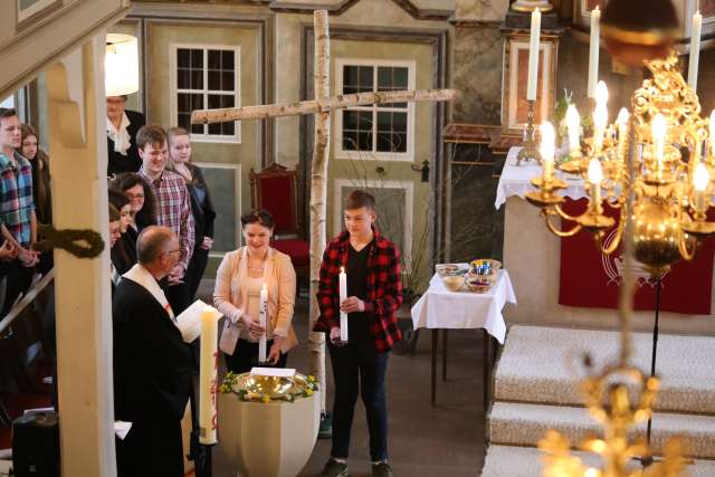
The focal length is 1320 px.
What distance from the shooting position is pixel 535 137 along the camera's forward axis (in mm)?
9453

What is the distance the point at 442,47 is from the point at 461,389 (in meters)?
3.78

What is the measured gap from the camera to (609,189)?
17.1 ft

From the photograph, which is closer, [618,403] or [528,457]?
[618,403]

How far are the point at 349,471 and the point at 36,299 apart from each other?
2.04 meters

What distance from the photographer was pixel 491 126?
35.3 feet

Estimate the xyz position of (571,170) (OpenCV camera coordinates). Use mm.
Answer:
(839, -267, 5172)

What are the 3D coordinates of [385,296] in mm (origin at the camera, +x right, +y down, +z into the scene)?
(150, 305, 6922)

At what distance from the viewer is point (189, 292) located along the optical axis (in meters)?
8.57

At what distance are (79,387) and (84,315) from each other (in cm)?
32

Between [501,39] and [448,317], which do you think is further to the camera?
[501,39]

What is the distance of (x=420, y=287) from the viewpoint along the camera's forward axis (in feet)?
38.3

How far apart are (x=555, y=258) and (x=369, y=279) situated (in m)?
2.20

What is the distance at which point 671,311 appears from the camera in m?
8.56

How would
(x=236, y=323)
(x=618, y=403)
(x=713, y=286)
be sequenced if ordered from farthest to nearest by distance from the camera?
1. (x=713, y=286)
2. (x=236, y=323)
3. (x=618, y=403)

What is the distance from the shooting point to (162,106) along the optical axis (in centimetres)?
1190

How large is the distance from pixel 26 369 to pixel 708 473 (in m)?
3.80

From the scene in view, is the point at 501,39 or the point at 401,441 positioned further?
the point at 501,39

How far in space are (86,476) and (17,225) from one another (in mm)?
2924

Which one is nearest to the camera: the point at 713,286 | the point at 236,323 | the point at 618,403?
the point at 618,403

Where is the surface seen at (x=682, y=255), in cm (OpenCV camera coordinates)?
(122, 6, 496)

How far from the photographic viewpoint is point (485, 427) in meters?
7.86

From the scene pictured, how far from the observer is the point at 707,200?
15.2 ft
